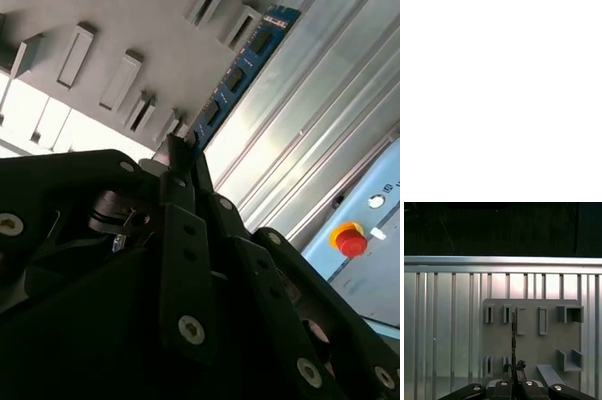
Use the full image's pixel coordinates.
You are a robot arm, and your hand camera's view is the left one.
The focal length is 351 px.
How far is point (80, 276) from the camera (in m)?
0.075
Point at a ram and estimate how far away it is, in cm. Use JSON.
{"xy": [241, 65], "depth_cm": 14.7}
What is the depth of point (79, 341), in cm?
6.1
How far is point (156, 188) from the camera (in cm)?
12.2
